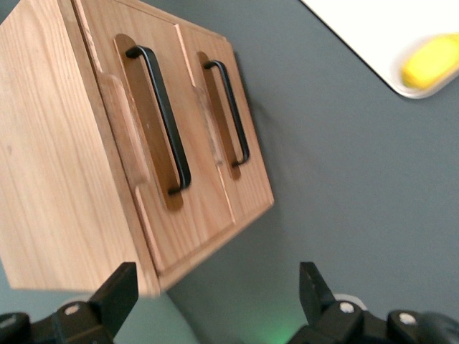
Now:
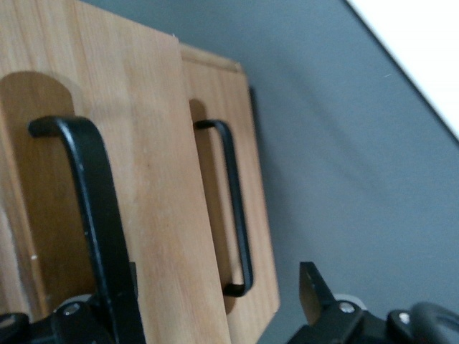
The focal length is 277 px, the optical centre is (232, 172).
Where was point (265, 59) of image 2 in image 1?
[244, 32]
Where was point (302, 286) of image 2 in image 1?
on the gripper
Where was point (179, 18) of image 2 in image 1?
[182, 13]
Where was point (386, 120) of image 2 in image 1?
[324, 58]
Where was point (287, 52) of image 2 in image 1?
[258, 25]
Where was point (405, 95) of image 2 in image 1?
[332, 40]
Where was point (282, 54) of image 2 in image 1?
[255, 27]
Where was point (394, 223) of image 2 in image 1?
[339, 125]
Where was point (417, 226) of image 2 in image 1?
[352, 123]
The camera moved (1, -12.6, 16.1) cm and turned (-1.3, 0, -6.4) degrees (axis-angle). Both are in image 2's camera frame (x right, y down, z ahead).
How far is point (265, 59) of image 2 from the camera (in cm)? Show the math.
Match in image 1: (244, 32)
Lens distortion: small
Corrected for the turn = (244, 32) rotated by (1.3, 0, 6.4) degrees = (260, 26)
Shift in y = 26 - 59 = -33 px
Pixels from centre = 26 - 172 = -146 px
Depth = (focal length * move down - pixels from centre * move ahead) / shift = (277 * (-12.6) - (-146) * 16.1) / (-33) = (-3490.2 - (-2350.6)) / (-33) = -1139.6 / (-33) = 34.5 cm
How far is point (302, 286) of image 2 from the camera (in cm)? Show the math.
Match in image 1: it moves with the camera, so can't triangulate
Depth by eye ≈ 13.2 cm
